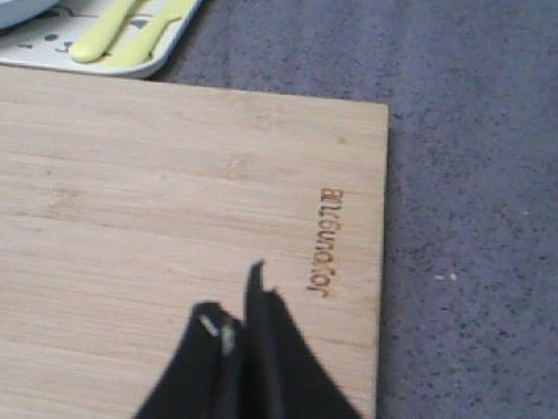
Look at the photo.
deeper of the spot at 447,279 and the spot at 327,404 - The spot at 447,279
deeper of the spot at 219,45 and the spot at 0,402 - The spot at 219,45
deeper of the spot at 196,294 and the spot at 222,124 - The spot at 222,124
the spot at 23,407 range from camera - 25.2 centimetres
the spot at 222,124 distance from the spot at 0,402 - 18.7 centimetres
